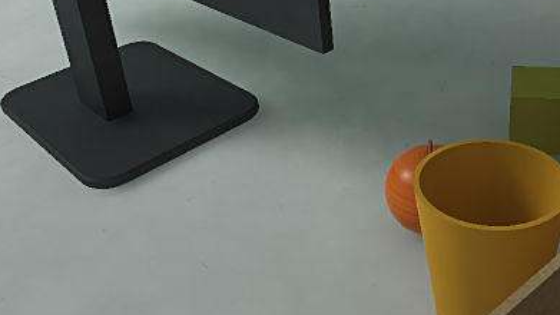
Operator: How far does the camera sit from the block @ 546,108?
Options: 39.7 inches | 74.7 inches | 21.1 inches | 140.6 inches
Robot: 21.1 inches
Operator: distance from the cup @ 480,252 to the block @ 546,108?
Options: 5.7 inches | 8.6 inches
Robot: 8.6 inches
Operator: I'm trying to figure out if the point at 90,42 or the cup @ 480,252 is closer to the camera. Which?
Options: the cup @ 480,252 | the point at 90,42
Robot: the cup @ 480,252
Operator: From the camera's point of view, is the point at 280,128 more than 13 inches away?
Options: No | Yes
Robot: Yes
